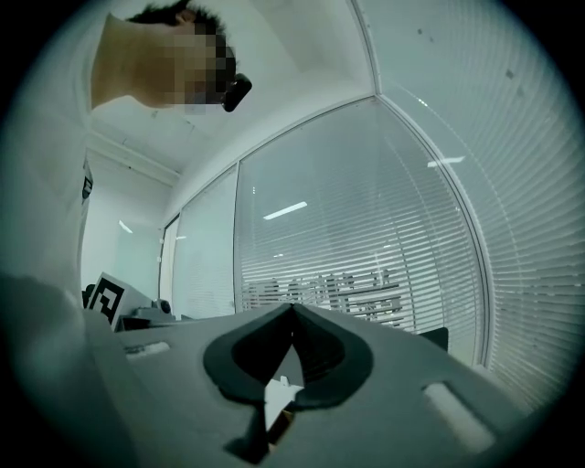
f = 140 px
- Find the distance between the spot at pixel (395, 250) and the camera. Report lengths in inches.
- 17.2 in
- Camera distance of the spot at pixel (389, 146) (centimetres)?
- 51.7 cm
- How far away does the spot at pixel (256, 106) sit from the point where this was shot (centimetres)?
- 126.7 cm
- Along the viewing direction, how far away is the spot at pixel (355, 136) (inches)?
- 24.1 in
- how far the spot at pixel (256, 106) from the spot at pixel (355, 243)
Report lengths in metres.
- 1.803 m
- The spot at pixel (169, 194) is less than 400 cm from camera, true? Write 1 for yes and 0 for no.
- 1
